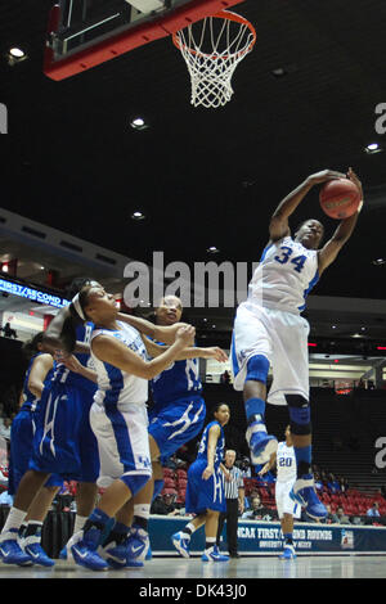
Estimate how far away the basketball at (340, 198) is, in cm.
485.9
